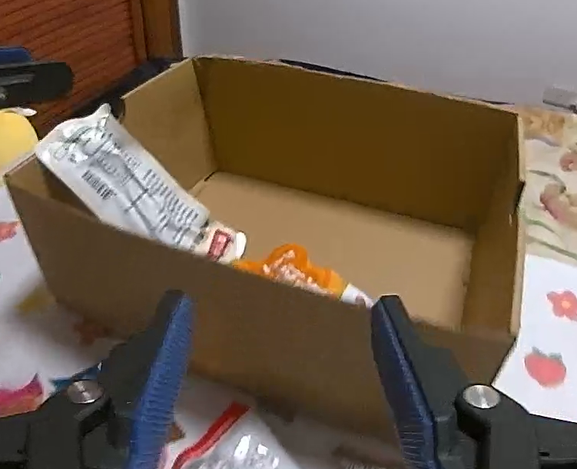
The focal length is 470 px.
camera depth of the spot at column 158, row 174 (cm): 35
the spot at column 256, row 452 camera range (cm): 25
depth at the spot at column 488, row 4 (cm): 168
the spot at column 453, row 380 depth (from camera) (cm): 9
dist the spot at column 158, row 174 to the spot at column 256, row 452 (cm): 21
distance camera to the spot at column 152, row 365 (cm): 9
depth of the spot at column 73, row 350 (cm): 32
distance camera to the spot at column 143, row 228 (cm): 33
